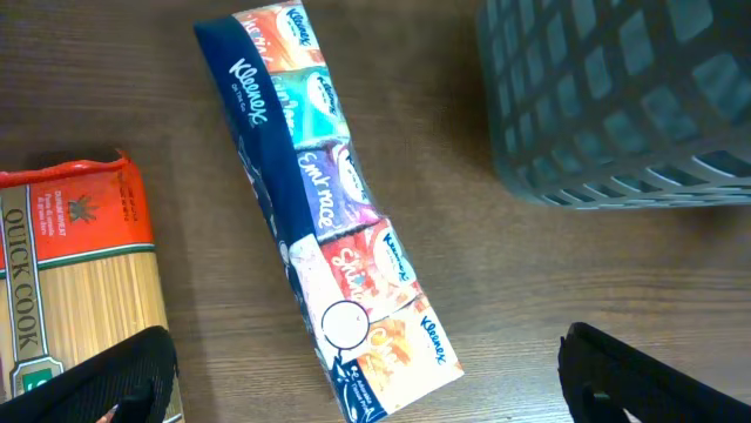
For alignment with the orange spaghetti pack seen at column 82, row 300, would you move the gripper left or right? left
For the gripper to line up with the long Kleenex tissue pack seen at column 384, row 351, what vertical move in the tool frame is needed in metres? down: 0.093 meters
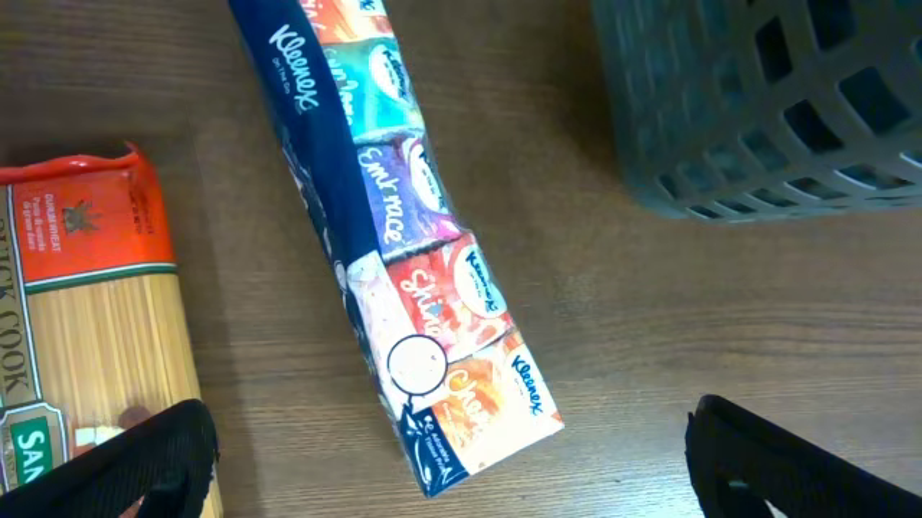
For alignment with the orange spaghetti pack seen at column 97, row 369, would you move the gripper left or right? left
